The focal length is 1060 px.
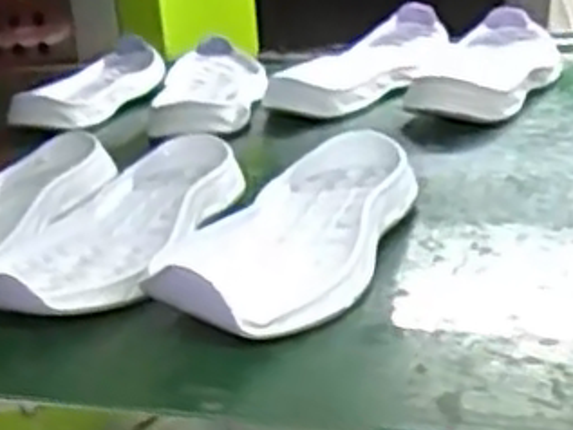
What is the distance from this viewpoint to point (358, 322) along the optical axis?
0.43 m

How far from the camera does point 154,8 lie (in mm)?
1081

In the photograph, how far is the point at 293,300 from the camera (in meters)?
0.43

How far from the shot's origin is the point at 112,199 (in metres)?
0.59

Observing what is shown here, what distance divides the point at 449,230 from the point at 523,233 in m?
0.04

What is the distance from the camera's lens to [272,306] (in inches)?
16.43

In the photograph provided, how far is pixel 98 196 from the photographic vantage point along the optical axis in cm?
59.5

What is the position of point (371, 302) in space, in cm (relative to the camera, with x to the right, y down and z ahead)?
(3.5, 3.7, 45.0)

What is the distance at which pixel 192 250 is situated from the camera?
473 mm

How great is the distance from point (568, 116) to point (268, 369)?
0.39 meters

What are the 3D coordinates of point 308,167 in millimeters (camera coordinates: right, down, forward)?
(11, -26, 594)

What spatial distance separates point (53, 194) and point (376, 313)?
0.741ft

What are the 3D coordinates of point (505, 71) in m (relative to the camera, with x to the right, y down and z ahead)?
(0.154, -0.100, 0.790)

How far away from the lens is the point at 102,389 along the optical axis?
0.42 m

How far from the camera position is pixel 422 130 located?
0.72 m
